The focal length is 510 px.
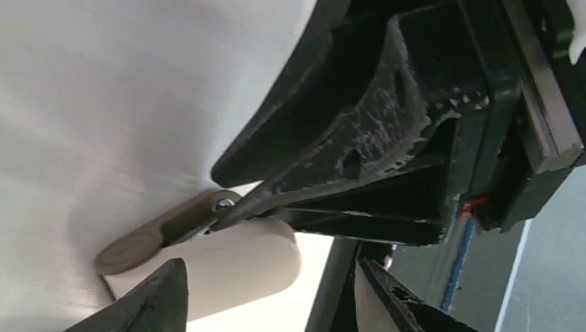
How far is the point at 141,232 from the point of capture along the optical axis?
0.19m

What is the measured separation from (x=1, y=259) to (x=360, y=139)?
123 mm

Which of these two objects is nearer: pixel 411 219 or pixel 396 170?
pixel 396 170

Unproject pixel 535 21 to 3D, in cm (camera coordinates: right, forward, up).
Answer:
(4.4, 9.7, 2.6)

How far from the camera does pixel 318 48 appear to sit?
14.1cm

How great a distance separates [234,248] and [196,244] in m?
0.01

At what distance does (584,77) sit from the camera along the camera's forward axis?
3.77 inches

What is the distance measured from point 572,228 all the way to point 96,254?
14.00 inches

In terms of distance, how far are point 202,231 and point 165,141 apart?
3.7cm

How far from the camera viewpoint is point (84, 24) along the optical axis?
0.17m

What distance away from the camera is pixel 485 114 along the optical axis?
9.6 centimetres

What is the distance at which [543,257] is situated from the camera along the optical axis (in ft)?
1.22

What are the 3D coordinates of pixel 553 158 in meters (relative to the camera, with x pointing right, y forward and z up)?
(0.047, 0.093, 0.001)

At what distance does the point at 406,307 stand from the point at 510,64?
1.93 inches

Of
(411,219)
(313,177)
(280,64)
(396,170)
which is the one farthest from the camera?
(280,64)

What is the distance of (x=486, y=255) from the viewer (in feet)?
1.07

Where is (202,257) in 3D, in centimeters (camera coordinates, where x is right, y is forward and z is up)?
(-3.0, 16.5, -3.0)

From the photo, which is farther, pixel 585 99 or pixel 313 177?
pixel 313 177

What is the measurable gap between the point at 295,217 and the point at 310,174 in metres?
0.03

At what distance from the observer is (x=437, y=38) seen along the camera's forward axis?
0.10 meters

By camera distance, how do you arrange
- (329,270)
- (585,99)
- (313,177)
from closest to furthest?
(585,99), (313,177), (329,270)

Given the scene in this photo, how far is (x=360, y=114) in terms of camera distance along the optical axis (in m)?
0.13

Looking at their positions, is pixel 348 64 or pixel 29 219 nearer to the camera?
pixel 348 64
